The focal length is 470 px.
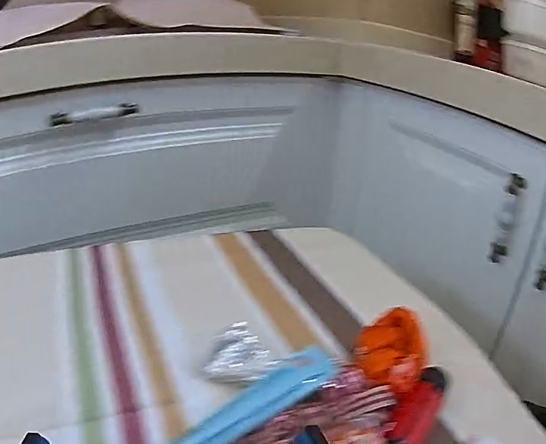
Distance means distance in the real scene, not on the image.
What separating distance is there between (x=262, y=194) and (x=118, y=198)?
248 millimetres

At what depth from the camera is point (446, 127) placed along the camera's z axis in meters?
0.62

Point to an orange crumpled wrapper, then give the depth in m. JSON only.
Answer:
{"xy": [392, 346], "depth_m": 0.244}

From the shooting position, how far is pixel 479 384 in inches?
10.38

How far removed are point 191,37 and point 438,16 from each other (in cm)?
63.3

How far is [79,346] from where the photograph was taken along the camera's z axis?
258mm

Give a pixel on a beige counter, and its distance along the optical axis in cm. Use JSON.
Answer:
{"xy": [89, 59], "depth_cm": 52.9}

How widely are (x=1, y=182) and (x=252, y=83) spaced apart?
38.6 cm

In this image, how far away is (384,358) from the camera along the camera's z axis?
0.24 m

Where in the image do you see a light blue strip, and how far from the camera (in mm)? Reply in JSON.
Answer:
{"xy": [248, 407], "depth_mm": 193}

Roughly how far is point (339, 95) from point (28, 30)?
19.75 inches

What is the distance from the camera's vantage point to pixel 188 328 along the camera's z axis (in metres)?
0.29

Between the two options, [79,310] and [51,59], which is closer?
[79,310]

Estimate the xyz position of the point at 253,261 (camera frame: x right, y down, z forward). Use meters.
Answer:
(-0.016, 0.032, 0.380)

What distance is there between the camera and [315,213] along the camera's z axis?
86.6cm

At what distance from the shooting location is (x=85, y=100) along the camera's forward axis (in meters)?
0.56

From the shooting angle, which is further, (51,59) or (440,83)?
(440,83)

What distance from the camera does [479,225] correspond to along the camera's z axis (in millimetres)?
596

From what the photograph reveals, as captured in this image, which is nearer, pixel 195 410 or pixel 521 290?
pixel 195 410

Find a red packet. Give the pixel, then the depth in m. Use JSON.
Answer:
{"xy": [418, 414], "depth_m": 0.206}

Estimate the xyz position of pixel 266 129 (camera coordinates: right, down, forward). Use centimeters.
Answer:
(-0.6, -14.8, 73.7)
